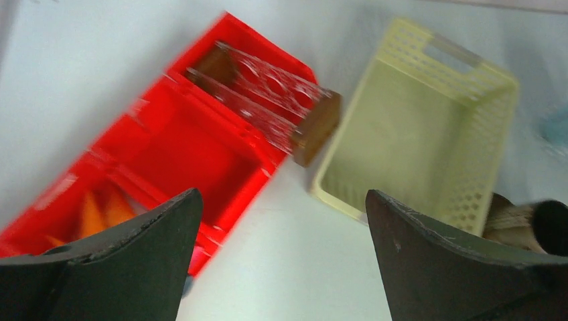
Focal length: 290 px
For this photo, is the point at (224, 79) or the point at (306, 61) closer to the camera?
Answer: The point at (224, 79), I think.
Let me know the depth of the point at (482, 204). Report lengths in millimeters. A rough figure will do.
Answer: It's roughly 358 mm from the lens.
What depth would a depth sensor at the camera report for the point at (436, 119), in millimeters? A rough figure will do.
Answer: I'd estimate 474 mm.
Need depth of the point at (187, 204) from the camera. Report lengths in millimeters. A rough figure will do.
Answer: Approximately 129 mm.
